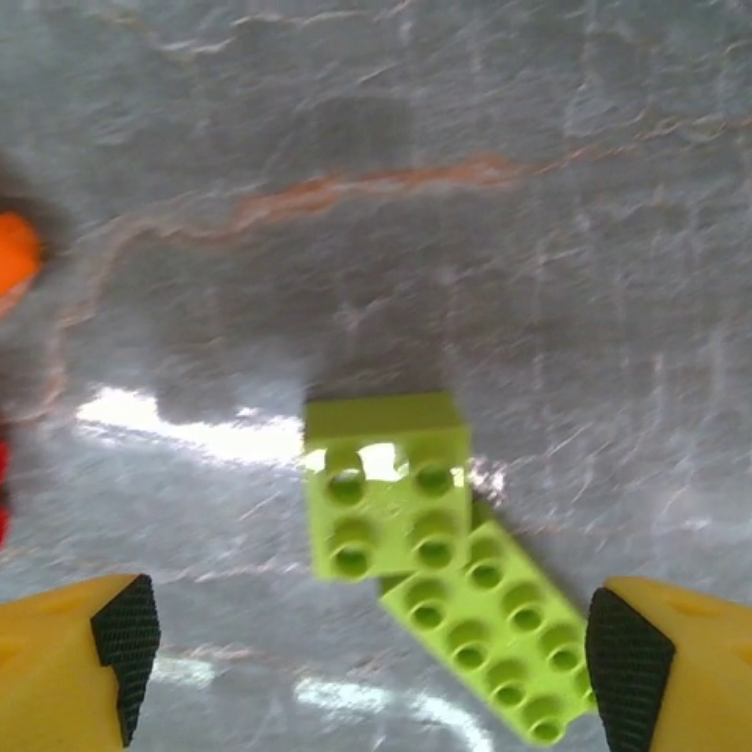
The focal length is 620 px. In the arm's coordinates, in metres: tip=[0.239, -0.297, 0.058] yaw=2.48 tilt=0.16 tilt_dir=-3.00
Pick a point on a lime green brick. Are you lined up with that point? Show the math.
Lime green brick: pixel (387, 489)
Spot straight below the gripper: (357, 515)
Error right in the picture ≈ 0.006 m
Error up in the picture ≈ 0.006 m
Picture right, in the arm's axes = (cos(yaw), sin(yaw)) = (cos(2.48), sin(2.48)) = (-0.789, 0.614)
Picture up, in the arm's axes = (-sin(yaw), cos(yaw)) = (-0.614, -0.789)
Move = error right * picture right + error up * picture up = 0.006 * (-0.789, 0.614) + 0.006 * (-0.614, -0.789) = (-0.008, -0.001) m
Target = tip + move = (0.239, -0.297) + (-0.008, -0.001) = (0.231, -0.298) m
Distance to move = sqrt((-0.008)^2 + (-0.001)^2) = 0.008 m
Lined up (within 0.02 m)? 0.008 < 0.02, so yes
